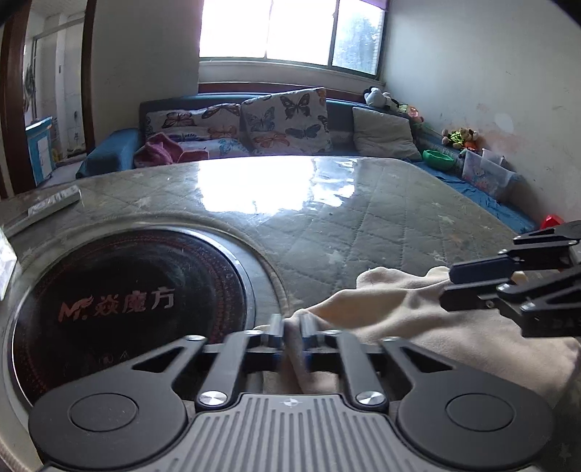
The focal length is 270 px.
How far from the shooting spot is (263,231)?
28.3 centimetres

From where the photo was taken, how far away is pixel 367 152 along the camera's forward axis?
73.38 inches

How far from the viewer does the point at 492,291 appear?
0.134 m

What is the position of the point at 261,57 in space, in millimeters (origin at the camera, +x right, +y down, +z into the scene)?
(-287, -1928, 2088)

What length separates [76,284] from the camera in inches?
7.49

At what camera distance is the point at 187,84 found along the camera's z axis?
1.451 metres

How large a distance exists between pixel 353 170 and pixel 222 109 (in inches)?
53.67

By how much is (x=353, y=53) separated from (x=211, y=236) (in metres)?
3.136

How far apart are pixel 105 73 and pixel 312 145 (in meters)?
1.566

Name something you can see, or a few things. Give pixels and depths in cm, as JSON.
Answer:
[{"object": "round black cooktop", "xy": [120, 305], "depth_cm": 18.3}, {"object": "cream garment", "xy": [418, 320], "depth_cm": 16.7}]

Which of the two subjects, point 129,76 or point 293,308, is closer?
point 293,308

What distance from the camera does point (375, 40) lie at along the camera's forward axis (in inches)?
89.06

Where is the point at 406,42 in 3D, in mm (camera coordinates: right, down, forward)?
(1235, -2285, 1994)

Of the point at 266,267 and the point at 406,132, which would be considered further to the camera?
the point at 406,132

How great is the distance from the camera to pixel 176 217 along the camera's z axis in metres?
0.293

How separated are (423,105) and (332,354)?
2872mm

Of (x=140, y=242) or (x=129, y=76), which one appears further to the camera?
(x=129, y=76)

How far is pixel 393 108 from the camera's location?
79.43 inches
